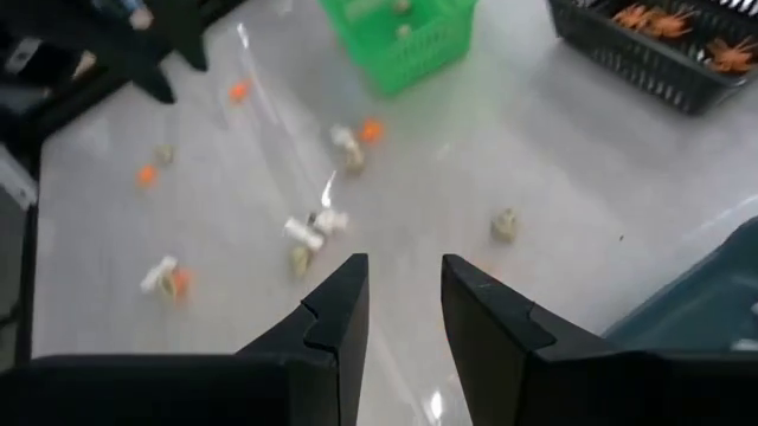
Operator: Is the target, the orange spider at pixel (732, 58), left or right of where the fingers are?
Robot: right
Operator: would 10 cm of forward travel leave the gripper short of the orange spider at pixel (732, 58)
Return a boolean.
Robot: true
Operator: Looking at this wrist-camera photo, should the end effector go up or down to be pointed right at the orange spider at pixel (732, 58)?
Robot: up
